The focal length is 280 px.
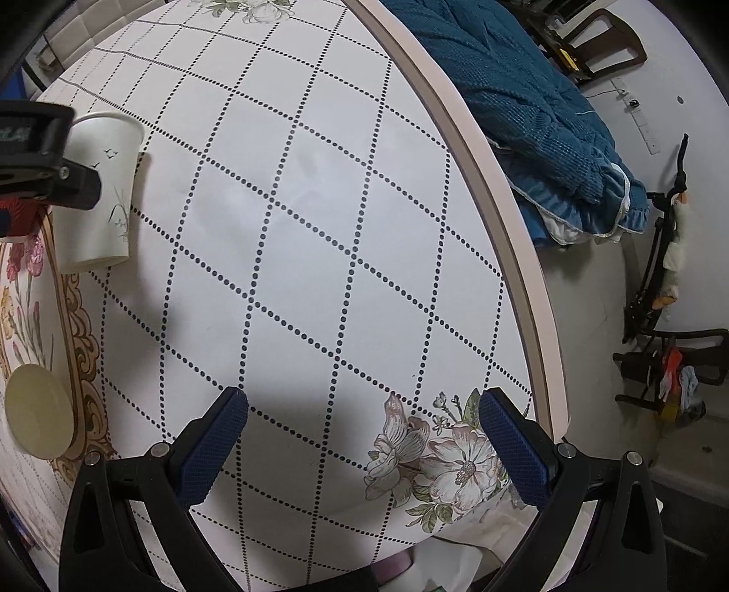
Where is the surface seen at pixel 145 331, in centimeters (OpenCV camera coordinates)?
(-14.6, 1.5, 14.7)

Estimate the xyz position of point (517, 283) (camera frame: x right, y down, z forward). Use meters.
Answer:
(0.127, -0.021, 0.205)

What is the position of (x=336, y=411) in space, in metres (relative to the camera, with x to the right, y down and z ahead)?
(-0.017, 0.067, 0.176)

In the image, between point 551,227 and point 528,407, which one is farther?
point 551,227

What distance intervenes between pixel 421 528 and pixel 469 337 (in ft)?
0.588

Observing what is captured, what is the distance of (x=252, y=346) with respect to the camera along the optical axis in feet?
0.538

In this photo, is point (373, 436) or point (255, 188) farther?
point (373, 436)

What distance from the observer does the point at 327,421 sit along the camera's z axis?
17.5 cm

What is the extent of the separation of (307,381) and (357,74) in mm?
243

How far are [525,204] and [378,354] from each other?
2.798ft

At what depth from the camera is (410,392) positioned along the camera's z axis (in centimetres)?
18.6

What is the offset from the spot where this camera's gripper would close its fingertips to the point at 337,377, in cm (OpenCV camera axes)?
(-1.7, 0.7, 4.6)

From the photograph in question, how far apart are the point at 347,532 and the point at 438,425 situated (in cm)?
12.0

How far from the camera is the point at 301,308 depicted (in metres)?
0.170

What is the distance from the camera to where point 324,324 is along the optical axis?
17.3 centimetres

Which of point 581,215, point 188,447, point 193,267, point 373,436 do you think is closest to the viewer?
point 188,447

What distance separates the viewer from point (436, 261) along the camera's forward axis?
188mm

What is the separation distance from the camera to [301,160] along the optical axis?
6.58 inches

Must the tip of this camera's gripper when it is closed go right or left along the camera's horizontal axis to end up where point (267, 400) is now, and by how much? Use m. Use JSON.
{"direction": "left", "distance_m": 0.062}

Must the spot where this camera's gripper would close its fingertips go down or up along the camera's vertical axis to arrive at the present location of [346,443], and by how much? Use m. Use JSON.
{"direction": "down", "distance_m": 0.056}

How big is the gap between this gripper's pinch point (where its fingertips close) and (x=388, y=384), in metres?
0.058

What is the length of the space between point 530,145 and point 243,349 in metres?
0.871

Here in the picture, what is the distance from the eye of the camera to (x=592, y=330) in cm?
123.0

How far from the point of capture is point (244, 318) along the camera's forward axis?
16.3 centimetres

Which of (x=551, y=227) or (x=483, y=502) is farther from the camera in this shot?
(x=551, y=227)

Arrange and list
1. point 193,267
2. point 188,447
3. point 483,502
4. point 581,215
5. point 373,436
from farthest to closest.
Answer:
point 581,215
point 483,502
point 373,436
point 193,267
point 188,447

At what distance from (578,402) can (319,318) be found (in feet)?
5.790
